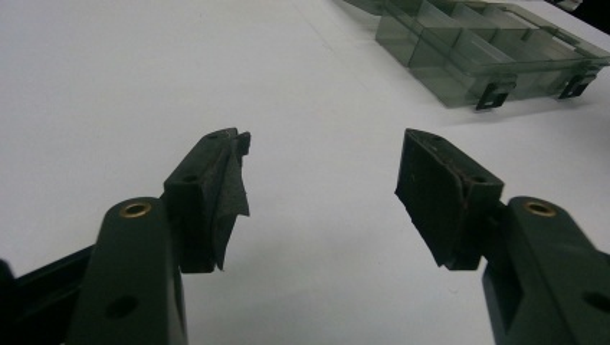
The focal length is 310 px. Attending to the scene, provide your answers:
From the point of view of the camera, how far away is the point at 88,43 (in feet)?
0.782

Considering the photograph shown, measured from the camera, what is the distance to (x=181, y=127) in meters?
0.194

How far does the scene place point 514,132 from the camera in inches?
10.16

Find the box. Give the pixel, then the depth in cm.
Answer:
[461,55], 23.6 cm

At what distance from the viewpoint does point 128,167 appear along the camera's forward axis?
0.547ft

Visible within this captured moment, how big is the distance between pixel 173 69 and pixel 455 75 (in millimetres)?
219

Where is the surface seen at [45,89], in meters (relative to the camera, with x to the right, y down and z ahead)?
(-0.164, -0.053, 0.195)

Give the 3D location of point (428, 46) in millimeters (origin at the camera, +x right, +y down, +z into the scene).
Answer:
(105, -108, 266)

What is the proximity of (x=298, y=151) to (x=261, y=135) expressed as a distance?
0.027m

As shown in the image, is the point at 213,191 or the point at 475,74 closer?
the point at 213,191

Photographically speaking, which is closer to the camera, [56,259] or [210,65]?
[56,259]

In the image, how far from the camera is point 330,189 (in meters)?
0.182

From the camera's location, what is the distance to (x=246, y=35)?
29.2 centimetres

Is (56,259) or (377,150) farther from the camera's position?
(377,150)

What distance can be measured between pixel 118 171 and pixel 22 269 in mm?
58

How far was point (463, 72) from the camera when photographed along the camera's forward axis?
0.237 metres

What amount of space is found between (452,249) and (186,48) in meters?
0.255

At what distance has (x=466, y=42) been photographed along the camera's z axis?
28.4cm
